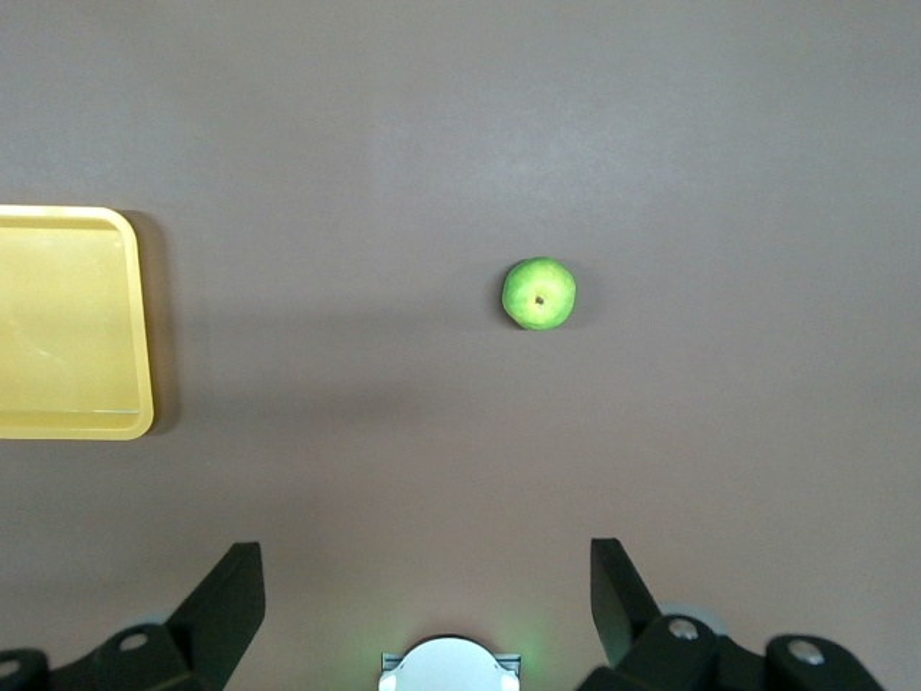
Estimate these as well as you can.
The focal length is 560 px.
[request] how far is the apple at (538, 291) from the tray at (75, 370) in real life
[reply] 54.9cm
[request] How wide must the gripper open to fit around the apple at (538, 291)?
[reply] 7.5cm
